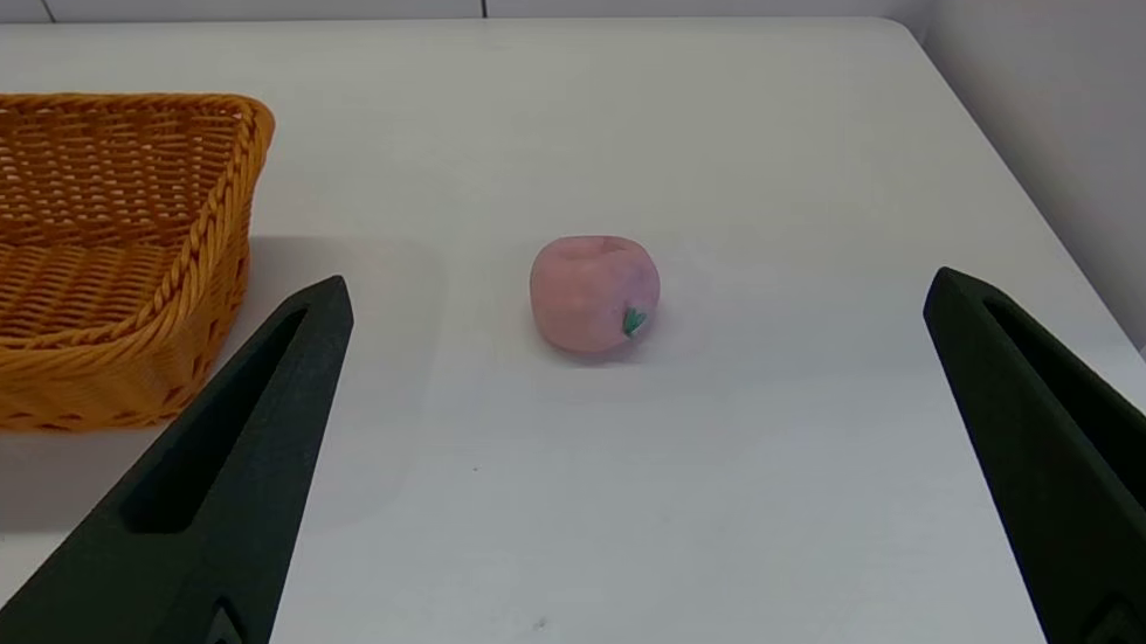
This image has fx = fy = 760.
> Which horizontal direction in the frame leads the basket near (28, 254) to the peach?
Right.
> Is the peach over 0.1 m across?
No.
